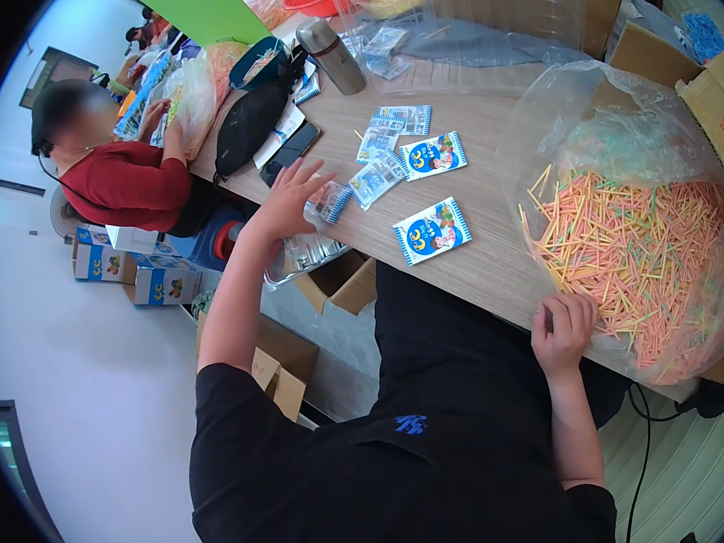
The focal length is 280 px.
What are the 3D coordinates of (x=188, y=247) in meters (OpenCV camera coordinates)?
(-0.660, -0.086, 0.910)

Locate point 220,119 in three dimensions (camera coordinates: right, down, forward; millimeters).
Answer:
(-452, -464, 691)

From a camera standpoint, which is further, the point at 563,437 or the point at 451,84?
the point at 451,84

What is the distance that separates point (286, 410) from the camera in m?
0.934

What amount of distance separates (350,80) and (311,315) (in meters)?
0.942

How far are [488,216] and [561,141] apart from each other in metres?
0.173

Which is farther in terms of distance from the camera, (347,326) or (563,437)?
(347,326)

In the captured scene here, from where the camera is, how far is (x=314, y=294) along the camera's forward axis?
92.6cm

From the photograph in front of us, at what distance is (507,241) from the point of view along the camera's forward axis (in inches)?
14.89

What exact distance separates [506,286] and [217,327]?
422mm

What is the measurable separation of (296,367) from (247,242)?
0.955 meters

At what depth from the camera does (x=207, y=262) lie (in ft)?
3.112

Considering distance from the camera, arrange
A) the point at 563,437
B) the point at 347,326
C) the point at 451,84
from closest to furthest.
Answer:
the point at 563,437, the point at 451,84, the point at 347,326

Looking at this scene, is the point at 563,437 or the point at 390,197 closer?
the point at 563,437

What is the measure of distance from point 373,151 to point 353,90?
174 mm

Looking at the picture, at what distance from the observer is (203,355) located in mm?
341

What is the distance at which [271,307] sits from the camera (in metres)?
1.249

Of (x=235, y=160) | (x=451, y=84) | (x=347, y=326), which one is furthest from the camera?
(x=347, y=326)

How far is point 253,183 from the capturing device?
58.0cm

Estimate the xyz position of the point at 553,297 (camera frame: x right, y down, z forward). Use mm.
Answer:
(255, 36, 311)

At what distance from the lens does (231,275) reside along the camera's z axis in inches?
14.06

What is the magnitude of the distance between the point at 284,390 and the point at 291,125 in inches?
33.56

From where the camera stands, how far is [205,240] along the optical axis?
0.894 meters
